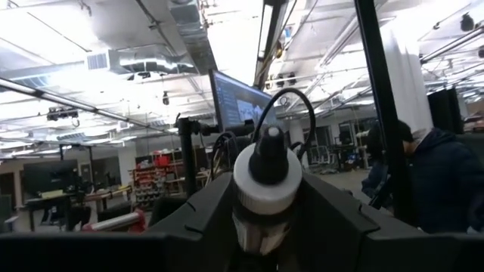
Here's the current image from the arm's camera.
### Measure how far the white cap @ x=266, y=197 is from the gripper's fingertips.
approx. 14 millimetres

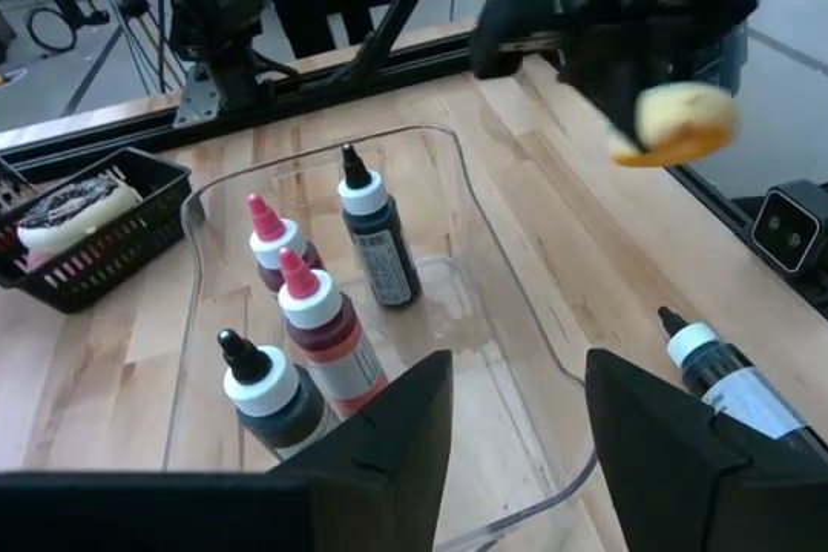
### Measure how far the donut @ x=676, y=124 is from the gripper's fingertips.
approx. 232 millimetres

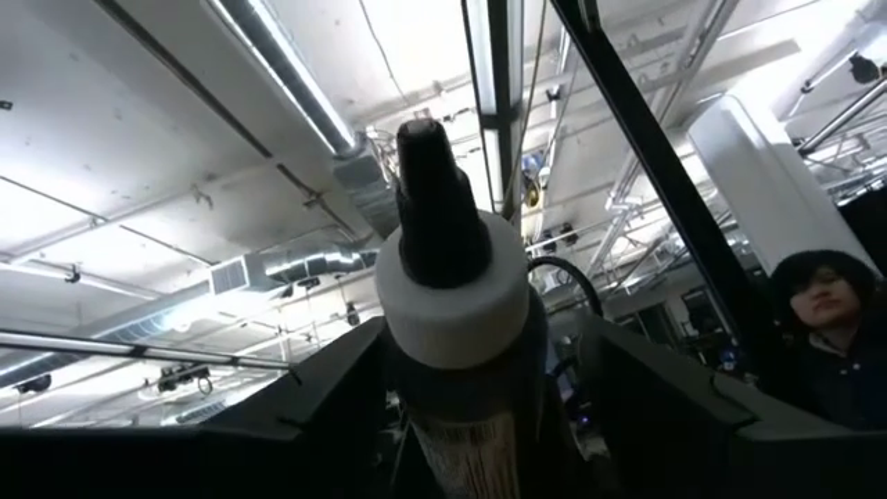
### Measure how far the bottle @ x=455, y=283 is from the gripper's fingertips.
approx. 39 millimetres

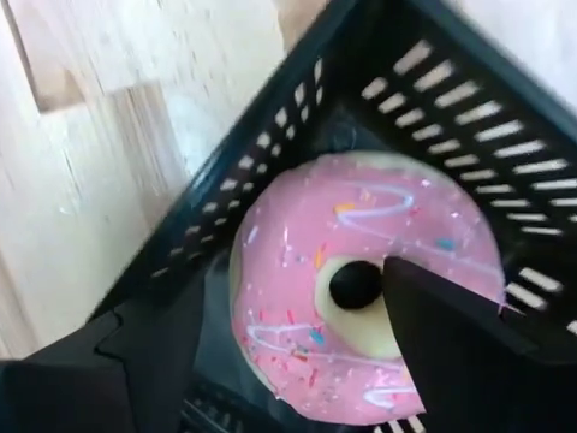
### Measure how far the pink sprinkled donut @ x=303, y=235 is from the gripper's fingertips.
approx. 12 millimetres

